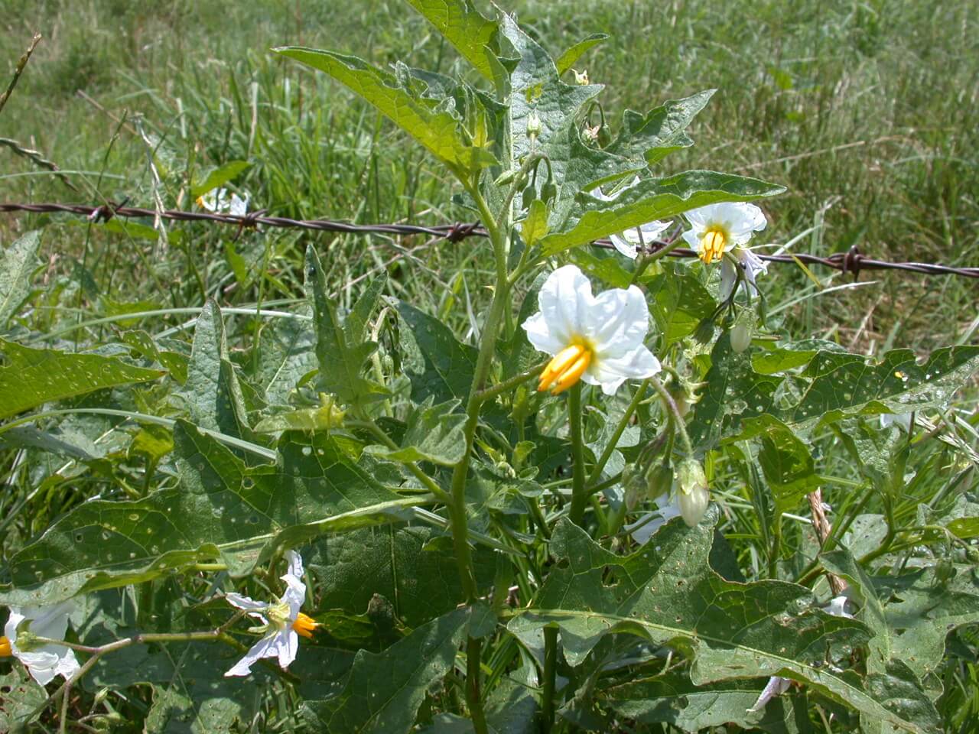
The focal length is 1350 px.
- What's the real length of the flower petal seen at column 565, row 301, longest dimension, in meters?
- Around 0.016 m, longest side.
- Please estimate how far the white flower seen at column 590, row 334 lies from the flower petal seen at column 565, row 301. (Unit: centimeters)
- About 0.8 cm apart.
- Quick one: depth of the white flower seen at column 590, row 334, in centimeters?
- It's 28.1 cm away.
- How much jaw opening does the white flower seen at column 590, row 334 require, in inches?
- About 1.1 in, judging by the image.
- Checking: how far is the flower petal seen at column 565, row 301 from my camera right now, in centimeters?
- That's 28.0 cm.
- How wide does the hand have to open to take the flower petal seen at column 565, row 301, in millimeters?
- I'd put it at 11 mm.
